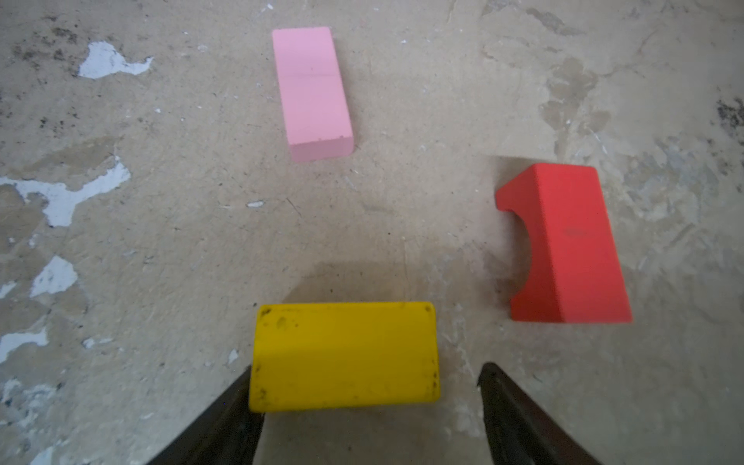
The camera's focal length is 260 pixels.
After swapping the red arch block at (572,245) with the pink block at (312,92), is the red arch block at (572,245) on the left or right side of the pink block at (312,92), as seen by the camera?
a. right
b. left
b.
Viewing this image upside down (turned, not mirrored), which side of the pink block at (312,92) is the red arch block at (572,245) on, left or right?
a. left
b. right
a.
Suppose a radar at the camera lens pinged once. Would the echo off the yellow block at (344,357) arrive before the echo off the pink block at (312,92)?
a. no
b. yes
b.
